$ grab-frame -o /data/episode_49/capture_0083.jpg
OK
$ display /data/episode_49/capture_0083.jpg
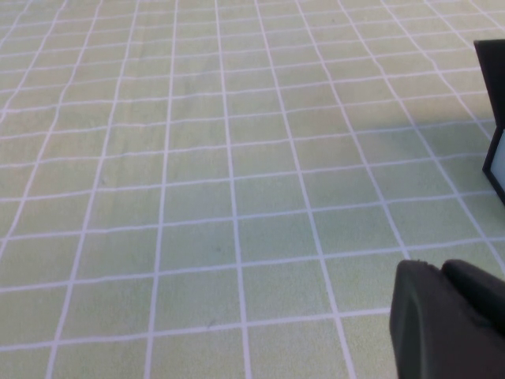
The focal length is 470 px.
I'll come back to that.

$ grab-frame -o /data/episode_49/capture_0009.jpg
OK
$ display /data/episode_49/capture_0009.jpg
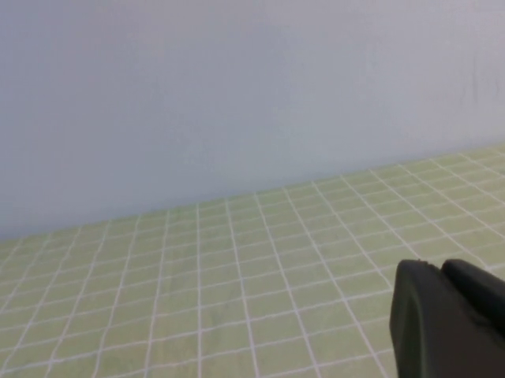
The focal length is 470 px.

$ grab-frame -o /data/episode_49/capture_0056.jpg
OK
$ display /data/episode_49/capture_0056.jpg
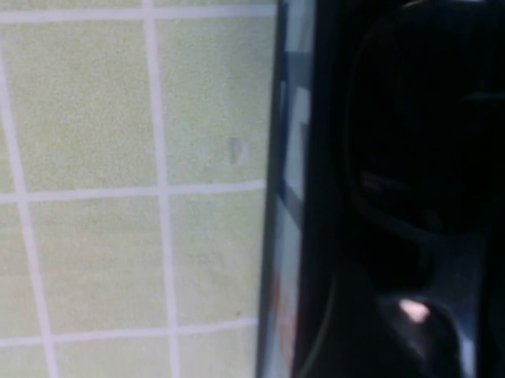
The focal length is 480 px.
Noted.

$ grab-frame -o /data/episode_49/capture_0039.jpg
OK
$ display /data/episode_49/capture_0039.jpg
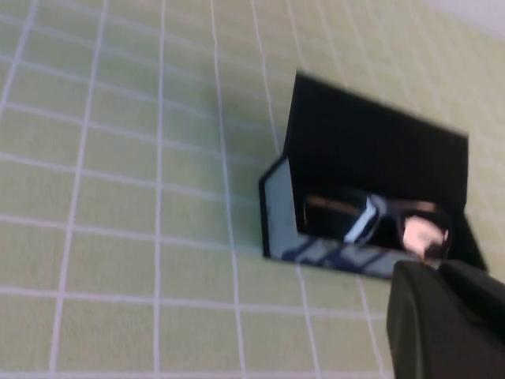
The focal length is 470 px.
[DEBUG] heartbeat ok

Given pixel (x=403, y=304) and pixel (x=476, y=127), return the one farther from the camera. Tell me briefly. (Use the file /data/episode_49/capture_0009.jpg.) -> Pixel (x=476, y=127), by depth.
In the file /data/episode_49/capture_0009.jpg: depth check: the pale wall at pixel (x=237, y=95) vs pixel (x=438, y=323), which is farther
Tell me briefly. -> The pale wall at pixel (x=237, y=95).
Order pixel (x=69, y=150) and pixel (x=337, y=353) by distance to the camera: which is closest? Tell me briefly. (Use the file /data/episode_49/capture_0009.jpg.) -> Pixel (x=337, y=353) is the nearer one.
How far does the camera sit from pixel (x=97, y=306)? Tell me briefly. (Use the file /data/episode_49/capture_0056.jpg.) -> It's roughly 6.5 in from the lens.
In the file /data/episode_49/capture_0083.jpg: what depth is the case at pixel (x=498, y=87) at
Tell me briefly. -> Approximately 11.2 in.
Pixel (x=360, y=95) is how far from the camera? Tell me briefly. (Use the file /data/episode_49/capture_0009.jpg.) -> Looks like 28.7 in.
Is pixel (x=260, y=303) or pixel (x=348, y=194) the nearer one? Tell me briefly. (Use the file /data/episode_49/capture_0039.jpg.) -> Closer: pixel (x=260, y=303)
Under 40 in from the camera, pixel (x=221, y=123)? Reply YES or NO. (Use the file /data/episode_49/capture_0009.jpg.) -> YES
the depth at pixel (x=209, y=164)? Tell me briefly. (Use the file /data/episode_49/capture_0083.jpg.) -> It's about 13.8 in away.
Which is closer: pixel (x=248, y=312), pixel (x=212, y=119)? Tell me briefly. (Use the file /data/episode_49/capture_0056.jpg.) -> The closer one is pixel (x=212, y=119).
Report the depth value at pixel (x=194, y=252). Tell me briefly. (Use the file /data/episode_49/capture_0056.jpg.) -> 6.3 in from the camera.
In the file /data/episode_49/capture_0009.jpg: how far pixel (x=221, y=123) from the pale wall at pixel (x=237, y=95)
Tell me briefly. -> Looks like 1.9 in.
